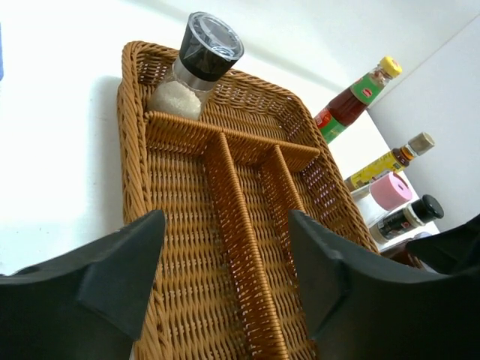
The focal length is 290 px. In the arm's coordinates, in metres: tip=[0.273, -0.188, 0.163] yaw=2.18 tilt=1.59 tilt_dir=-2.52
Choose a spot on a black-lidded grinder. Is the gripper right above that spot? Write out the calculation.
Black-lidded grinder: pixel (196, 67)
Spot straight below the gripper: (138, 301)
Gap right in the picture ~ -0.018 m, after correcting for the viewing angle (in raw pixels, the point is right of the landing spot)
Gap up in the picture ~ 0.191 m
Picture right, in the arm's axes = (cos(yaw), sin(yaw)) = (cos(2.18), sin(2.18)) = (-0.572, 0.820)
Picture up, in the arm's axes = (-sin(yaw), cos(yaw)) = (-0.820, -0.572)
Move = gap right * picture right + gap up * picture up = -0.018 * (-0.572, 0.820) + 0.191 * (-0.820, -0.572) = (-0.146, -0.124) m
Goal = tip + move = (0.273, -0.188) + (-0.146, -0.124) = (0.127, -0.312) m
Length of the move = sqrt((-0.146)**2 + (-0.124)**2) = 0.192 m
Lined up (within 0.02 m)? 0.192 >= 0.02, so no
